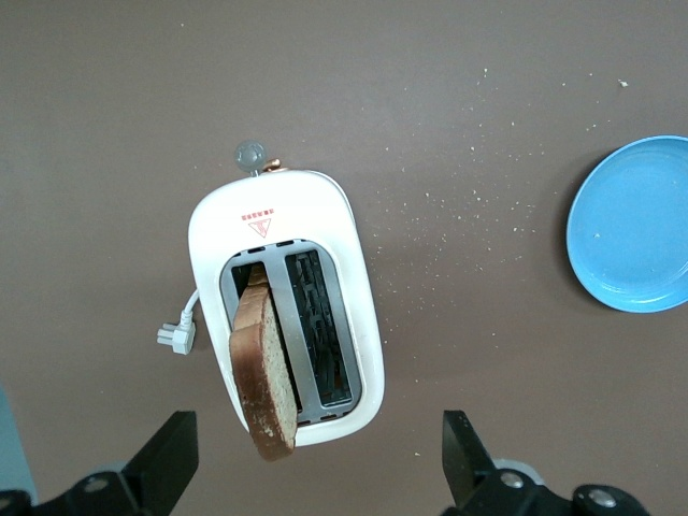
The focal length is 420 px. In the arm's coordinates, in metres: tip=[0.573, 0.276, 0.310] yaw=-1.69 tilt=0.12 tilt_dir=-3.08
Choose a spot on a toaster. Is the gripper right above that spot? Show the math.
Toaster: at (344, 270)
Spot straight below the gripper: (329, 300)
Offset right in the image ≈ 0.012 m
Offset up in the image ≈ 0.024 m
Image right, in the arm's axes = (cos(yaw), sin(yaw)) = (cos(-1.69), sin(-1.69)) = (-0.119, -0.993)
Image up, in the arm's axes = (-sin(yaw), cos(yaw)) = (0.993, -0.119)
Move = offset right × image right + offset up × image up = 0.012 × (-0.119, -0.993) + 0.024 × (0.993, -0.119) = (0.022, -0.015) m
Target = tip + move = (0.573, 0.276) + (0.022, -0.015) = (0.595, 0.261) m
Distance to move = √(0.022² + (-0.015)²) = 0.027 m
Lined up (within 0.02 m)? 0.027 ≥ 0.02, so no
